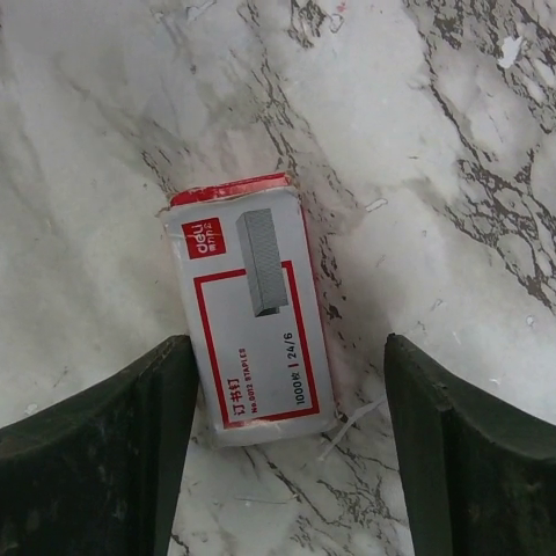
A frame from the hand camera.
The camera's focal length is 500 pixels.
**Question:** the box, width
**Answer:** Approximately 1.4 in.

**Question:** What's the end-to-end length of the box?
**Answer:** It measures roughly 2.8 in.

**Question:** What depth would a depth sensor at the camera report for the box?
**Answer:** Maybe 5.2 in.

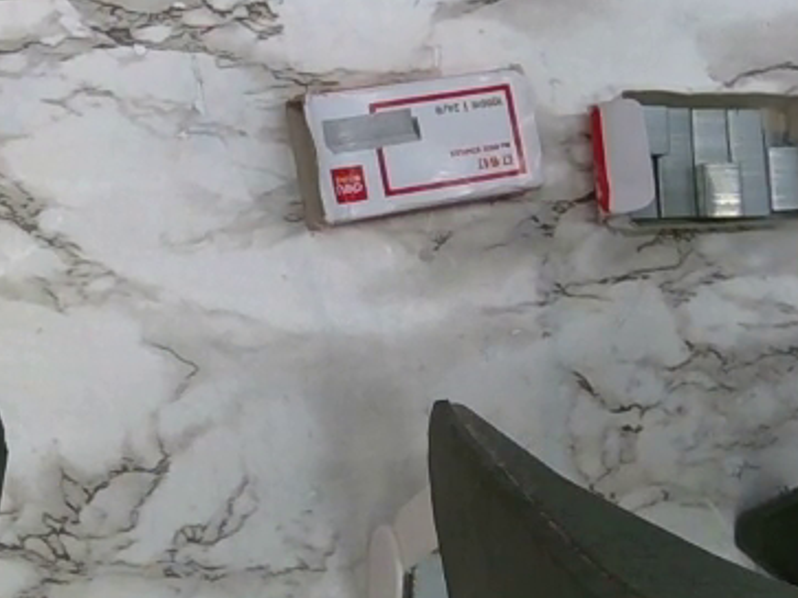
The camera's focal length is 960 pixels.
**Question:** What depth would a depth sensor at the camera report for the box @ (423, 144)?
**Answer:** Maybe 10.7 in.

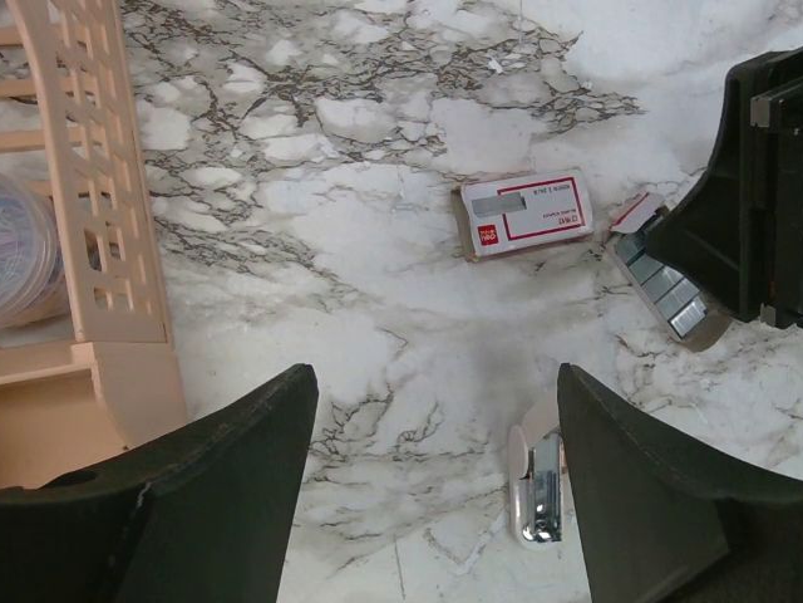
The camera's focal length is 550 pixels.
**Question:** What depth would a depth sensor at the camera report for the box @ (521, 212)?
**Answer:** Maybe 11.0 in.

